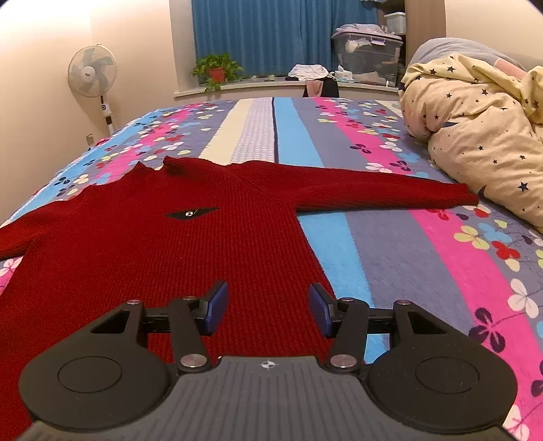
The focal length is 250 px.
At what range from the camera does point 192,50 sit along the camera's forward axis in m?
1.95

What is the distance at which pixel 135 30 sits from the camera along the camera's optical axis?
4.420 feet

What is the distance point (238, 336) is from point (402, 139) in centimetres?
79.9

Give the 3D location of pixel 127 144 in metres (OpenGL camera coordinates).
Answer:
(-0.533, 0.316, -0.821)

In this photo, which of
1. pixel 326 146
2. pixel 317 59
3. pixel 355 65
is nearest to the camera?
pixel 326 146

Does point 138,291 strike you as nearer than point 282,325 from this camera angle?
No

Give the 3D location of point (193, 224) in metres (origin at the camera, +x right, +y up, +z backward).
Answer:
(-0.108, 0.004, -0.355)

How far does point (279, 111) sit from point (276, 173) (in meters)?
0.72

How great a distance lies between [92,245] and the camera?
1.062ft

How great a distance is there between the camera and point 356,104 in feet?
3.92

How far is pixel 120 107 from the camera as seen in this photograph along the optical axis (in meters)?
1.70

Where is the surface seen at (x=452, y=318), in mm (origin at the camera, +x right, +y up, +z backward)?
(203, -101, -214)

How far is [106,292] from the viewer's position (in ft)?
0.83

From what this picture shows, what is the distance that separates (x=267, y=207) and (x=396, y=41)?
208.2 centimetres

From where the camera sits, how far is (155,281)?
0.27m

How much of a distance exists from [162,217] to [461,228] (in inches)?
19.76

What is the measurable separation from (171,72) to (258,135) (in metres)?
1.49

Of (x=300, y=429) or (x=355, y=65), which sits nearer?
(x=300, y=429)

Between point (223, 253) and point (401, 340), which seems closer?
point (401, 340)

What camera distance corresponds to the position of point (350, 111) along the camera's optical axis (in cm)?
105.9

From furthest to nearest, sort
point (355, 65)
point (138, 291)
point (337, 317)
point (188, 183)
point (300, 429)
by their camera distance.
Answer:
point (355, 65)
point (188, 183)
point (138, 291)
point (337, 317)
point (300, 429)

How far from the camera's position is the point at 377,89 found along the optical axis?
1.66 metres

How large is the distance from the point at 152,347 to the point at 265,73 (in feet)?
8.46
